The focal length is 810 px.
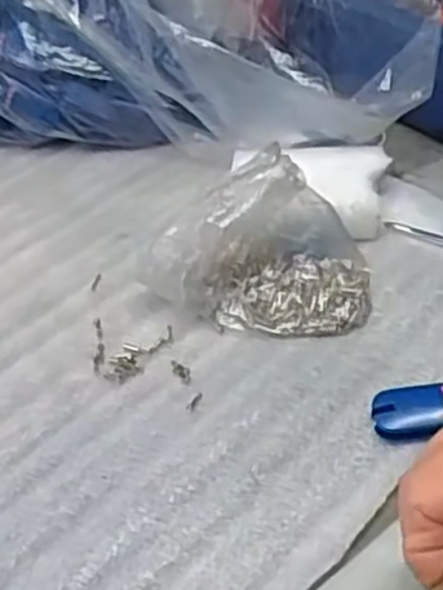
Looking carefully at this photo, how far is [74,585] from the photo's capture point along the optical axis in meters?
0.30

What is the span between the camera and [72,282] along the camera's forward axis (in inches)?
16.41

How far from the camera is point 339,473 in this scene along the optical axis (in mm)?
321

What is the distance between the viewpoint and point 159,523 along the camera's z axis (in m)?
0.31

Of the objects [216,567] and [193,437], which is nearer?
[216,567]

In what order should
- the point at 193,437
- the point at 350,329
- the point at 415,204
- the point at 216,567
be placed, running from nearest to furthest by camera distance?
the point at 216,567 < the point at 193,437 < the point at 350,329 < the point at 415,204

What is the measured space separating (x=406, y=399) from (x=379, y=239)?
0.11m

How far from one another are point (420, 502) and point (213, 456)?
0.12 meters

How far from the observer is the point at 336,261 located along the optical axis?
0.39 meters

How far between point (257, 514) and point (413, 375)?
95mm

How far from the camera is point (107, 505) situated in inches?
12.61

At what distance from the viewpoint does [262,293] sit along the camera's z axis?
1.283ft

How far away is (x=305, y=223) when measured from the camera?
0.39 meters

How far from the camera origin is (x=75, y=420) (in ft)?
1.16

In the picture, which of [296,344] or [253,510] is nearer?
[253,510]

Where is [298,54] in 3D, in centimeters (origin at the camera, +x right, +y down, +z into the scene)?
(5.0, -15.4, 51.5)

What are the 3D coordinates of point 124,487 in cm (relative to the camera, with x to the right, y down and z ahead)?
(-3.8, 7.6, 32.6)

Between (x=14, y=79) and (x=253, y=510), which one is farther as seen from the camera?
(x=14, y=79)

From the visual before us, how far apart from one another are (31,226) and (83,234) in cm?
3.1

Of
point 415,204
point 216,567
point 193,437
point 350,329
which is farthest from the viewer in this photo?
point 415,204

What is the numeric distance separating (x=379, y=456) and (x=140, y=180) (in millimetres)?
229

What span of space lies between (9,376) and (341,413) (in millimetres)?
150

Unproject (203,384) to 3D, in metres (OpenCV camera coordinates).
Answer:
(-0.008, 0.039, 0.362)
